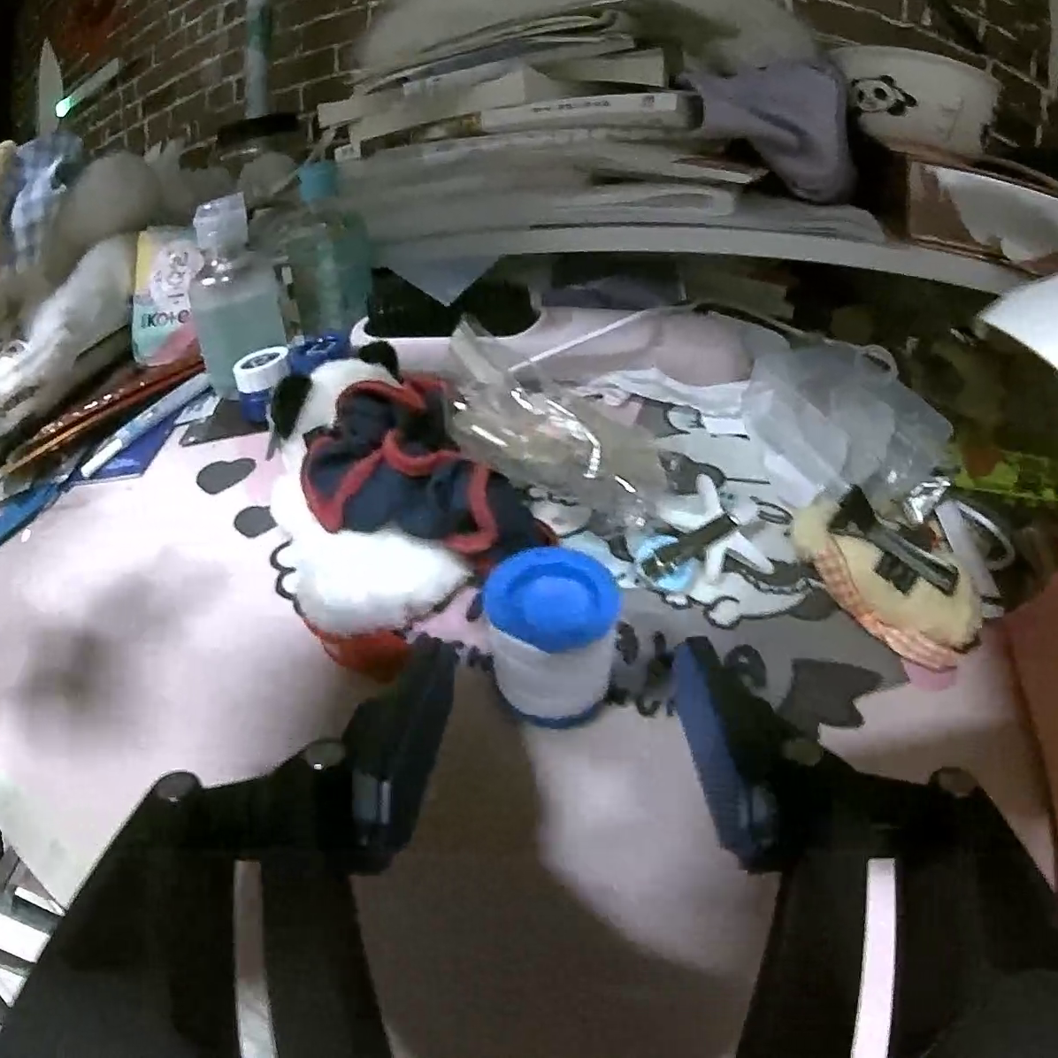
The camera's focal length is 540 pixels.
- which direction does the blue lid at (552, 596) need to be dragged to reach the bottle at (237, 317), right or left?
- left
- Robot gripper fingers open to 5 cm: is the blue lid too wide to fit between them?
- no
- What depth direction, closer to the camera or farther from it, takes the blue lid to the bottle?
- farther
